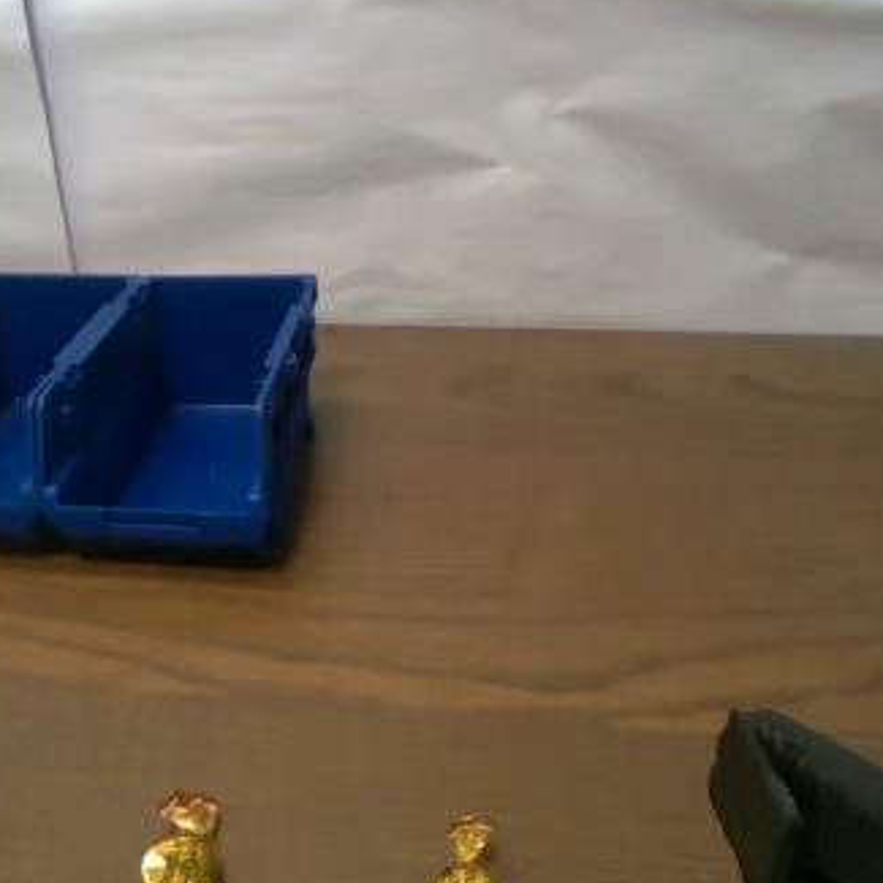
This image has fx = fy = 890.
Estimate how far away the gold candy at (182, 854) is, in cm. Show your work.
Real size ≈ 2.1 cm
Endpoints: (145, 854), (215, 854)
Size in pixels = 215 − 145 = 70 px
Depth = focal length × real size / size in pixels = 890 × 2.1 / 70 = 26.7 cm
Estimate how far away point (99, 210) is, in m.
0.598
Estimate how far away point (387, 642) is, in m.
0.349
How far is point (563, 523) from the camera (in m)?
0.410
